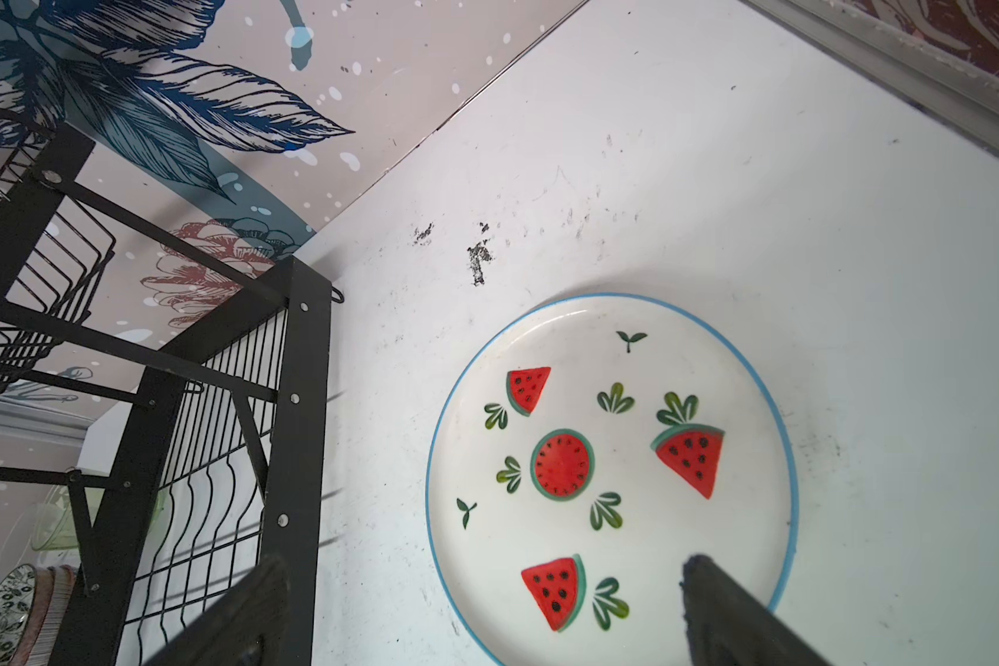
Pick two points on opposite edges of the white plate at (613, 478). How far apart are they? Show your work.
Real size ≈ 20.2 cm
Edge pixels: (474, 637), (743, 358)
Apparent size = √((743 − 474)² + (637 − 358)²) = 388 px
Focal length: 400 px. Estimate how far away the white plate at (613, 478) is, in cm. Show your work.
Distance = focal length × real size ÷ apparent size = 400 × 20.2 ÷ 388 = 20.8 cm
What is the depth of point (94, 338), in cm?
24.2
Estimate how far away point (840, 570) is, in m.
0.181
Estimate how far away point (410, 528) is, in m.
0.305
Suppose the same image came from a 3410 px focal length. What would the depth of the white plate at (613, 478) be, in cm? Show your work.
Distance = focal length × real size ÷ apparent size = 3410 × 20.2 ÷ 388 = 177.5 cm
